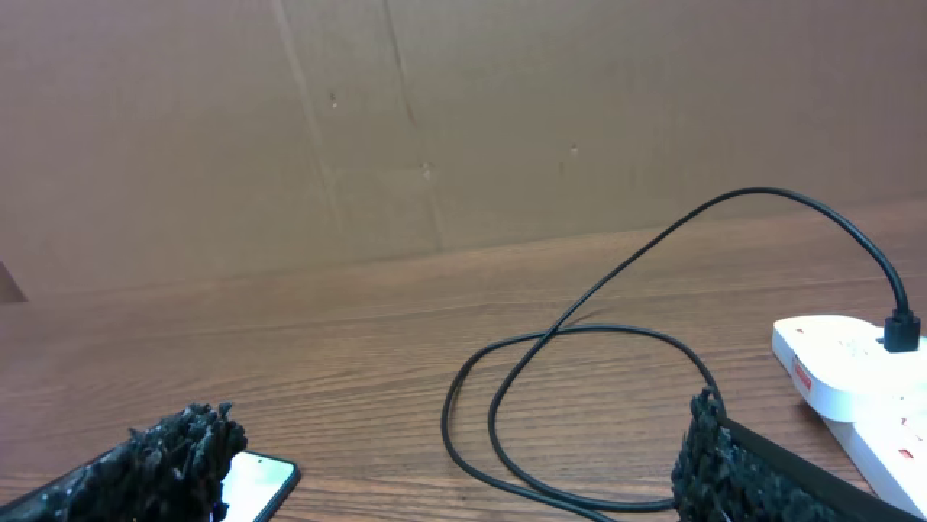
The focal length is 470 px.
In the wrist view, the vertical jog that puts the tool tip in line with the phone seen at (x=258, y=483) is 8.4 inches down.
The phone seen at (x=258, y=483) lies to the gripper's left.
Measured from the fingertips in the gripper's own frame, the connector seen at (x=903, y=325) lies 9.2 inches to the right, 2.5 inches down and 5.5 inches forward.
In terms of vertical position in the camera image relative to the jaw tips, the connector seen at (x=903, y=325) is further up.
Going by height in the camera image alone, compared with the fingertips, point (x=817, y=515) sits lower.
